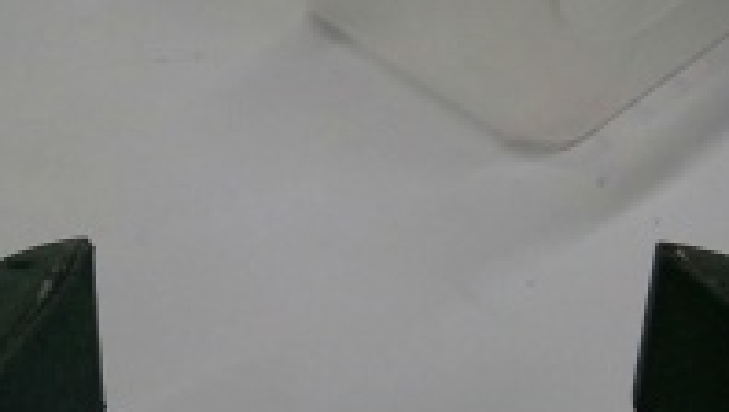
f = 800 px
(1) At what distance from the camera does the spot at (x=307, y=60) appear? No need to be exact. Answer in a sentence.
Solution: Measured from the camera, the spot at (x=307, y=60) is 31 cm away.
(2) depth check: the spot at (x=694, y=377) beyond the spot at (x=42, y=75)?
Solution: No.
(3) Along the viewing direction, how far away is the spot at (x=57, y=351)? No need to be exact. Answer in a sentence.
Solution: Measured from the camera, the spot at (x=57, y=351) is 8 cm away.
